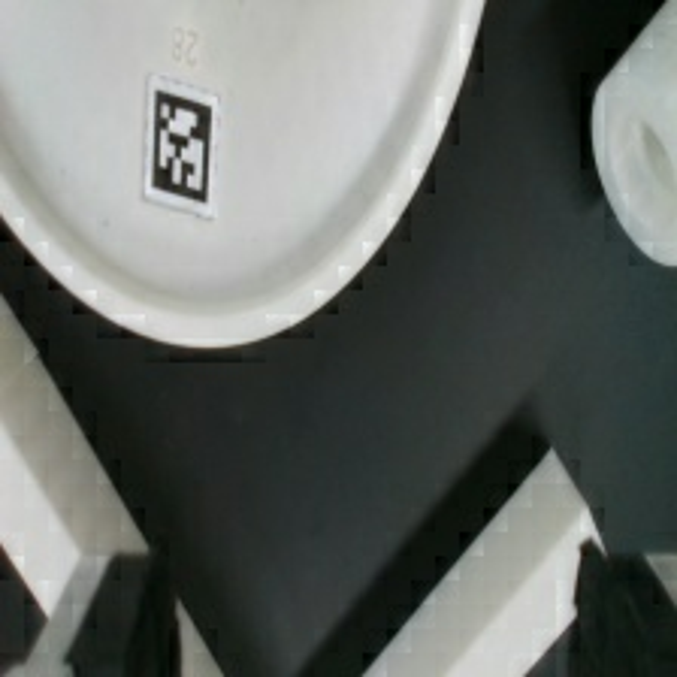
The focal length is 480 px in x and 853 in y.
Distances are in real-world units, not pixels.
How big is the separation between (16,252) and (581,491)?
23.9cm

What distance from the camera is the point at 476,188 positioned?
187mm

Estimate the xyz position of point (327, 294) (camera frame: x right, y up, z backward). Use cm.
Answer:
(-0.5, 0.8, -16.9)

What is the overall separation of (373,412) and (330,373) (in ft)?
0.067

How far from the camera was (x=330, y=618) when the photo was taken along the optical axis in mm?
215

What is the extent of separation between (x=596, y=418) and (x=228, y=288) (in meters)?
0.158

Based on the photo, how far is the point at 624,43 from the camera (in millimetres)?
181

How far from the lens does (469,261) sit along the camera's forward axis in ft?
0.630

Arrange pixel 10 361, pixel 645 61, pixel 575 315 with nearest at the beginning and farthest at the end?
1. pixel 645 61
2. pixel 10 361
3. pixel 575 315

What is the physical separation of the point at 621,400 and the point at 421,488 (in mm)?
88

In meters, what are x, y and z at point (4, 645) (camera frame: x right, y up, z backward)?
(-0.149, -0.077, -0.209)

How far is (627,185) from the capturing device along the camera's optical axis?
0.576 ft

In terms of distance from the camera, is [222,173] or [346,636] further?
[346,636]

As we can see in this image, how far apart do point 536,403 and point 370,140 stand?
0.096 m

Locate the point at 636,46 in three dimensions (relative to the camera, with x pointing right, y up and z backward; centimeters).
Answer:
(9.6, 5.3, -15.7)

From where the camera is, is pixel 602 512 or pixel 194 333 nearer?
pixel 194 333

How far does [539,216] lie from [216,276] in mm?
127

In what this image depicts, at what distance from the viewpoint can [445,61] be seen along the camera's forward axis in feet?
0.561

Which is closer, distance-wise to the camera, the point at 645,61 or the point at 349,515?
the point at 645,61

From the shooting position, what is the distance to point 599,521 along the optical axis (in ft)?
0.704

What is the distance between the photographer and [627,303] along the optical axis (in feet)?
0.650

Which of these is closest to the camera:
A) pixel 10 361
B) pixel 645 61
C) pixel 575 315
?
pixel 645 61

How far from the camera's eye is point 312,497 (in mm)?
205
